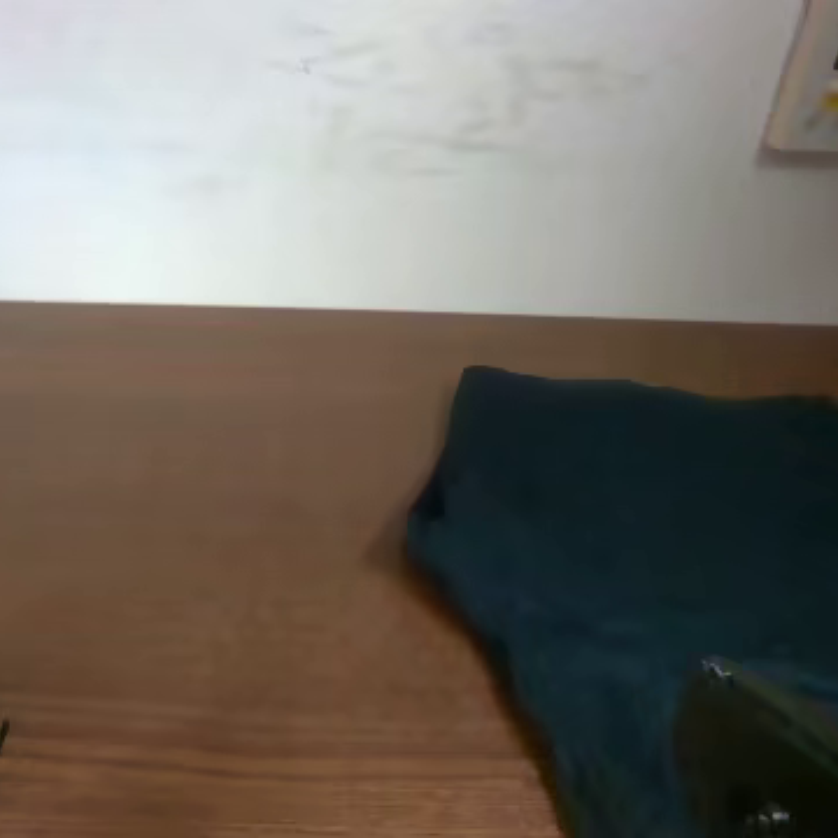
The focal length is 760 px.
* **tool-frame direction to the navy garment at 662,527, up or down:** down
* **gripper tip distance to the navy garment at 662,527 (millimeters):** 330
